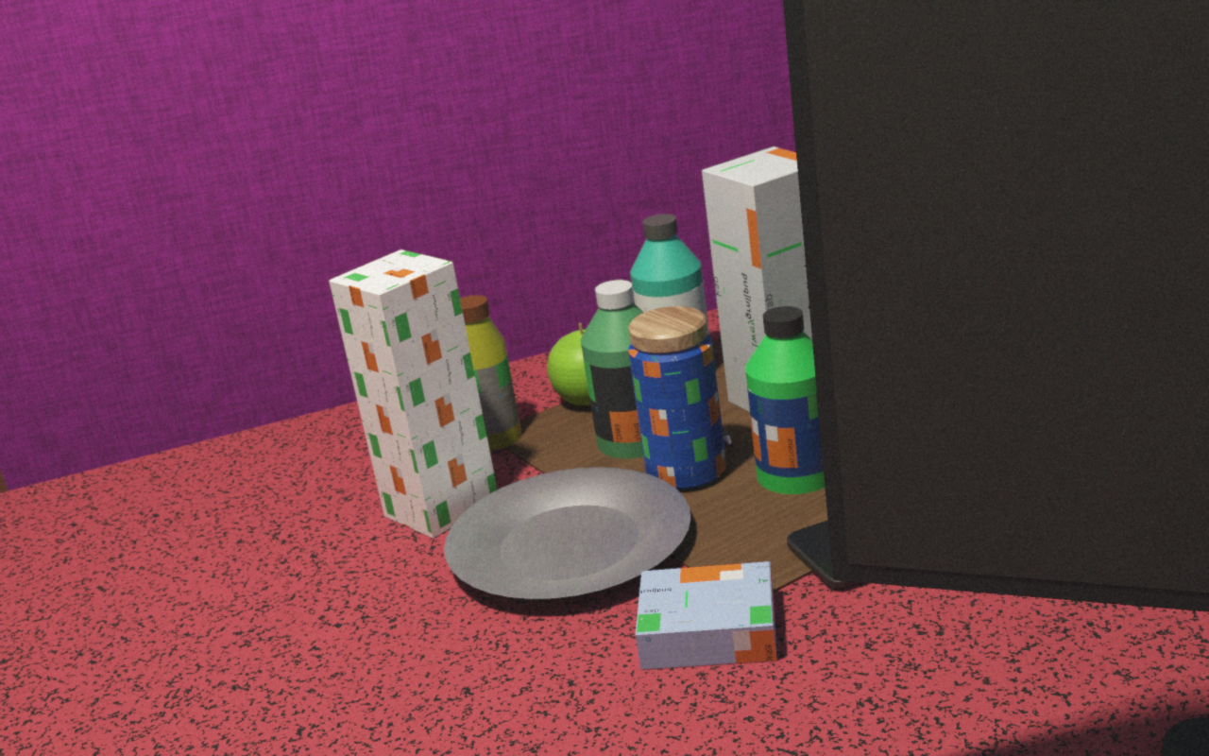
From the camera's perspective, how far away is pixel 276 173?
1471 mm

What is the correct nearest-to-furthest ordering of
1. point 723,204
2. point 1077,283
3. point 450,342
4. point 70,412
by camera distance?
point 1077,283, point 450,342, point 723,204, point 70,412

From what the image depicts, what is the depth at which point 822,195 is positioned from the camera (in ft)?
2.15

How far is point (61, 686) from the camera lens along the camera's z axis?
1010 mm

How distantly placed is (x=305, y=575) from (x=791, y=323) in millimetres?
416

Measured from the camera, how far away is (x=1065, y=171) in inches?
24.13

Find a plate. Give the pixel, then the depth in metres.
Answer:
(567, 533), 1.091 metres

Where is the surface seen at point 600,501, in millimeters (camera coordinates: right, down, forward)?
(-3, 96, 1125)

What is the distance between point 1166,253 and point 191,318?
3.644 feet

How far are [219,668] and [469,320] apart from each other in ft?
1.17

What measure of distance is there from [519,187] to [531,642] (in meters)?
0.70

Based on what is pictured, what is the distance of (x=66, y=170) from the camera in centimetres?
140.8

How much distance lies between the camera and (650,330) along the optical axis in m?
1.09

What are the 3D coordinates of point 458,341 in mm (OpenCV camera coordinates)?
(-112, -28, 1101)

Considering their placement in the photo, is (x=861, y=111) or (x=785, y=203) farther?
(x=785, y=203)

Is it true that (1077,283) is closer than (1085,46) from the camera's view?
No

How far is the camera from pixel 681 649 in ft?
3.03

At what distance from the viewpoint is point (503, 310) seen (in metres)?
1.60
